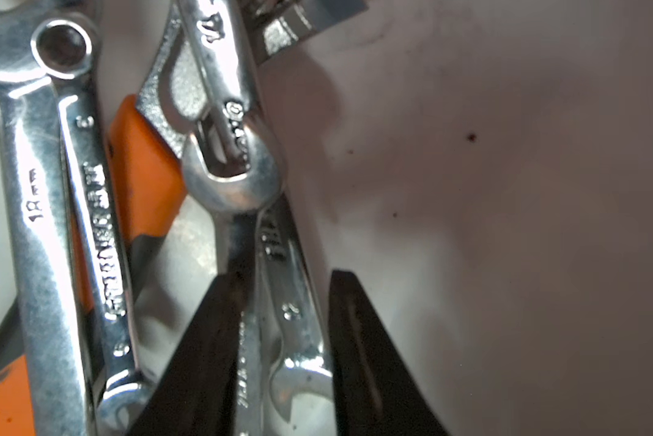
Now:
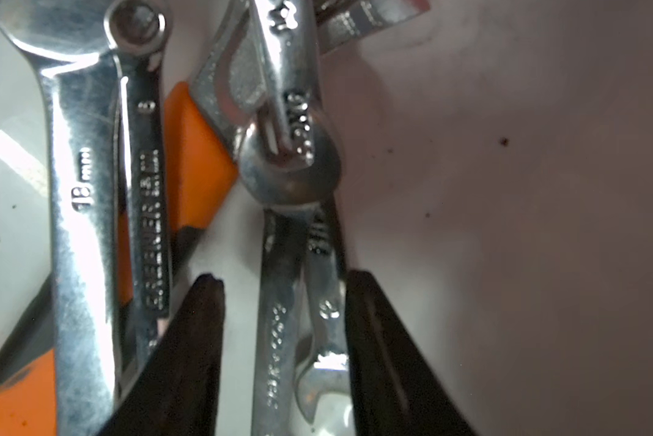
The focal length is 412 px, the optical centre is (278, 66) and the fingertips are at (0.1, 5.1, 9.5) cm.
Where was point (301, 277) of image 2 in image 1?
[263, 281]
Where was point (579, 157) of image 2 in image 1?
[556, 149]
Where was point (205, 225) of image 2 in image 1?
[162, 232]
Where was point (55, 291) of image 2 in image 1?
[20, 300]
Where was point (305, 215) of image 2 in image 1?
[255, 221]
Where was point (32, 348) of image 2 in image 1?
[10, 351]
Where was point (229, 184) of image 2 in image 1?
[182, 192]
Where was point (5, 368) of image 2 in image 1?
out of view
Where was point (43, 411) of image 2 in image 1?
[23, 409]
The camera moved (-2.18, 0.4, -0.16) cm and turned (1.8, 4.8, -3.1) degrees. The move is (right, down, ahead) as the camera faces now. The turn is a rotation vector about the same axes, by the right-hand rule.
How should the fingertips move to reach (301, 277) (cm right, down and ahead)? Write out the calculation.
Match in image 1: (263, 281)
Lens distortion: small
With the camera's turn undone = (263, 281) rotated by (-1.8, -4.8, 3.1) degrees = (215, 297)
Disparity in x = 215 - 301 = -86 px
Pixels from centre = 215 - 278 = -63 px
Depth = (focal length * move right - pixels from centre * move ahead) / disparity = (412 * (-2.18) - (-63) * (-0.16)) / (-86) = (-898.16 - 10.08) / (-86) = -908.24 / (-86) = 10.6 cm
Right of the camera ~ 0.6 cm
Down from the camera ~ 5.1 cm
From the fingertips = (right, down, depth) - fingertips = (0.6, 5.1, 10.6) - (0.1, 5.1, 9.5) = (0.5, 0.0, 1.1) cm
If I closed now, would that point be between the fingertips? maybe
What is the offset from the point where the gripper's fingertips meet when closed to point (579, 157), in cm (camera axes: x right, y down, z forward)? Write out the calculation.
Match in image 1: (556, 149)
Lens distortion: small
With the camera's turn undone = (556, 149) rotated by (-1.8, -4.8, 3.1) degrees = (505, 171)
Disparity in x = 505 - 579 = -74 px
Pixels from centre = 505 - 278 = 227 px
Depth = (focal length * move right - pixels from centre * move ahead) / disparity = (412 * (-2.18) - 227 * (-0.16)) / (-74) = (-898.16 - (-36.32)) / (-74) = -861.84 / (-74) = 11.6 cm
Right of the camera ~ 8.5 cm
Down from the camera ~ 2.4 cm
From the fingertips = (right, down, depth) - fingertips = (8.5, 2.4, 11.6) - (0.1, 5.1, 9.5) = (8.4, -2.7, 2.1) cm
If I closed now, would that point be between the fingertips? no
